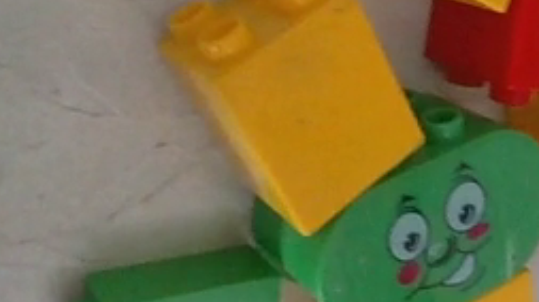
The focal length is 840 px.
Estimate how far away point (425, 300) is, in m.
0.18
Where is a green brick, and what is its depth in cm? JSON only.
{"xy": [452, 224], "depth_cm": 17.9}
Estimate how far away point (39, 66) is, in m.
0.16
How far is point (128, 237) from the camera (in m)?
0.18
